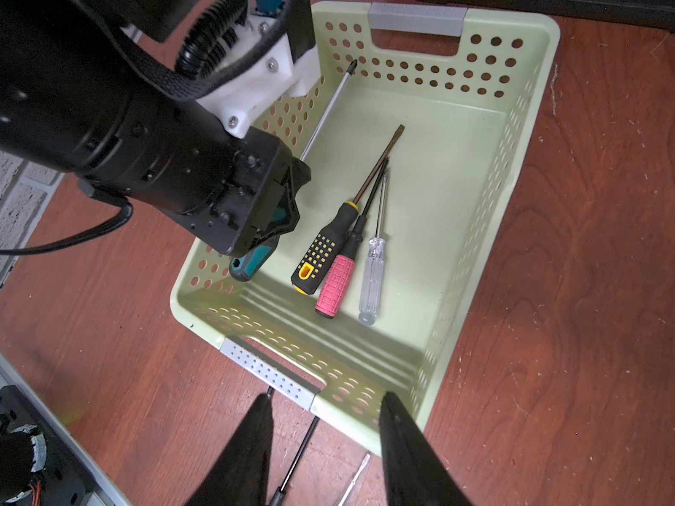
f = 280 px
<question>Q: distance between the bin seen at x=506, y=175 and the surface at x=385, y=456? No need to be exact. Spell it out.</question>
<answer>seventeen centimetres</answer>
<question>Compute the norm of the vector from the surface at x=489, y=17 to the surface at x=631, y=430. No need to be exact. Spell it out.</question>
<answer>twenty-nine centimetres</answer>
<question>Where along the depth axis is the bin seen at x=506, y=175, counting from the camera? No need to be exact. Spell it out.</question>
<answer>nineteen centimetres</answer>
<question>I'd like to know how much farther the surface at x=631, y=430 is than the surface at x=203, y=151 from where the camera is. No need to be exact. Spell it out.</question>
<answer>six centimetres</answer>
<question>How far is the surface at x=632, y=187 from me, looking through this camera? No need to be exact. Spell it out.</question>
<answer>twenty-three centimetres</answer>
